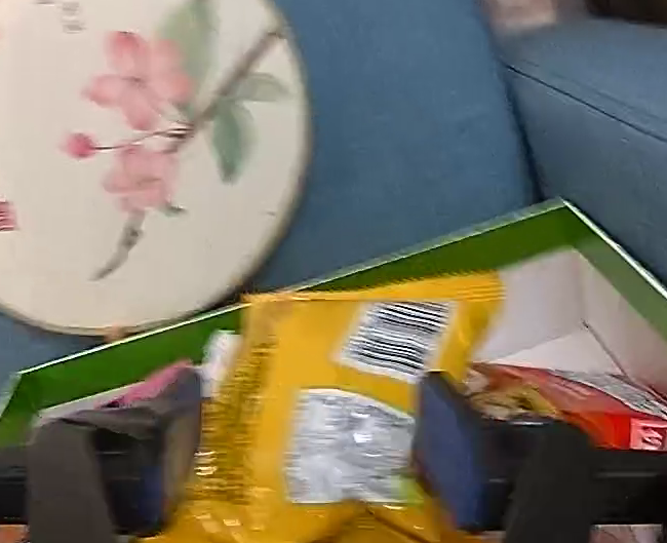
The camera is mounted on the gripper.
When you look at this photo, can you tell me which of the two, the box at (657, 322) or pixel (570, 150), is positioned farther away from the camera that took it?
pixel (570, 150)

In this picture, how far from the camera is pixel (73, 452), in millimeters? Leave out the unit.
86

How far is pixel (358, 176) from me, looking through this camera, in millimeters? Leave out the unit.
365

